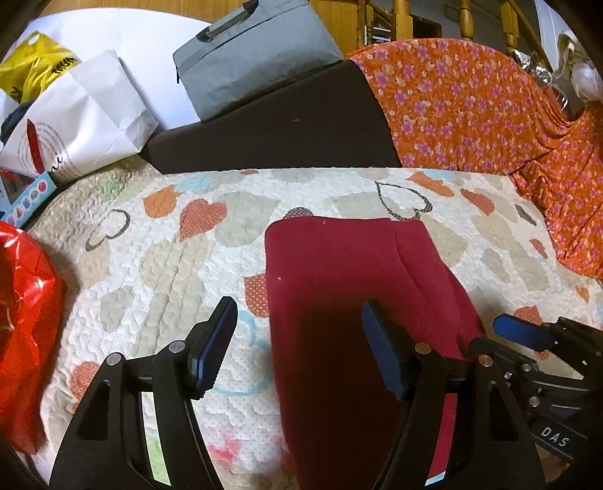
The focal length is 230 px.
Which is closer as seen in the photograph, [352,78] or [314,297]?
[314,297]

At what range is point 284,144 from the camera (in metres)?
0.478

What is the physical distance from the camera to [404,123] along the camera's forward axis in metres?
0.439

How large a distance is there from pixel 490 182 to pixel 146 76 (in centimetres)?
103.2

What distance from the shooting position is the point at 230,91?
0.413 m

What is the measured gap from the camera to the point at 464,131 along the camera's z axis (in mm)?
425

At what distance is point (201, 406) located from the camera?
16.3 cm

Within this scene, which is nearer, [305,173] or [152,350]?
[152,350]

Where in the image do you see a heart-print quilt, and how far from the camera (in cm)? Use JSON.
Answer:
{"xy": [158, 271], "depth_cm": 27.5}

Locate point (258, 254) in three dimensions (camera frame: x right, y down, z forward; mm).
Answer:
(-54, 9, 308)

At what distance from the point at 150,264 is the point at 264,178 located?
0.265 metres

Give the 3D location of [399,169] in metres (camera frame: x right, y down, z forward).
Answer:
(0.239, -0.187, 0.495)

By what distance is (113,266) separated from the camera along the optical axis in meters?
0.274

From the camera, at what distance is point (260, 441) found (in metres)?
0.143

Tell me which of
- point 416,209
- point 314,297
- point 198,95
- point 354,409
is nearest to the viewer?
point 354,409

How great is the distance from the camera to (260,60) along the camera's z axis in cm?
37.0

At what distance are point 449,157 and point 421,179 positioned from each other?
0.153 metres

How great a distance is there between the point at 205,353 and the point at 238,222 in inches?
11.55
